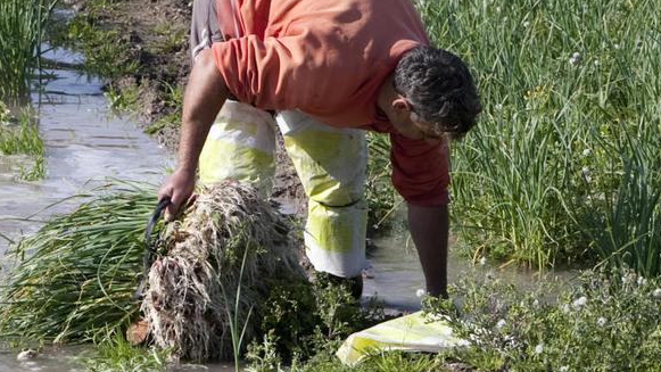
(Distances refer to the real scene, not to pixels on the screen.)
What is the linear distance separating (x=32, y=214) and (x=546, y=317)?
14.2 ft

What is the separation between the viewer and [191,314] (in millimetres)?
9338

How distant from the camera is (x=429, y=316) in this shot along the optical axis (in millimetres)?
9190

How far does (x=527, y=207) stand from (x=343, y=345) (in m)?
2.10

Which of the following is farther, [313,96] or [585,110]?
[585,110]

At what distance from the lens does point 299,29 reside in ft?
28.2

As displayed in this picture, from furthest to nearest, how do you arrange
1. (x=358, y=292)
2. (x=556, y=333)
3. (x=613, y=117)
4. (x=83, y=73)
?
(x=83, y=73) > (x=613, y=117) > (x=358, y=292) > (x=556, y=333)

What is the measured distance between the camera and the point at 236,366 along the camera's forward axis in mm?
8828

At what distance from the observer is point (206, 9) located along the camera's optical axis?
32.0 feet

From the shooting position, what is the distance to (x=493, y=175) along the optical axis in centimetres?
1138

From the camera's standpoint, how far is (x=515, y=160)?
36.2ft

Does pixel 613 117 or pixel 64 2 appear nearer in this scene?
pixel 613 117

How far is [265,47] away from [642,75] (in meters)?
3.36

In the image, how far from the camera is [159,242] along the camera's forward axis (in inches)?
373

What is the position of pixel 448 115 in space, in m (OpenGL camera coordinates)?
(0.35, 0.21, -8.48)

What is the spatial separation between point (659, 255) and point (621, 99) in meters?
3.57

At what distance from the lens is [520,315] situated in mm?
8462

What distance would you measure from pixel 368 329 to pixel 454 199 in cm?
269

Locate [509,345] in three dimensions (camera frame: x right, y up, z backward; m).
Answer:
(0.52, -0.46, -8.38)

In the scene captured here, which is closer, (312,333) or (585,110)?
(312,333)

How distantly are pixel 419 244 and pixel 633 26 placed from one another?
3585 millimetres

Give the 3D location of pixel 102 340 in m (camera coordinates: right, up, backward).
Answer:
(-0.74, -0.51, -9.43)

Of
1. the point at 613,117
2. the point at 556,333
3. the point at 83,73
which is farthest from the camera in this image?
the point at 83,73
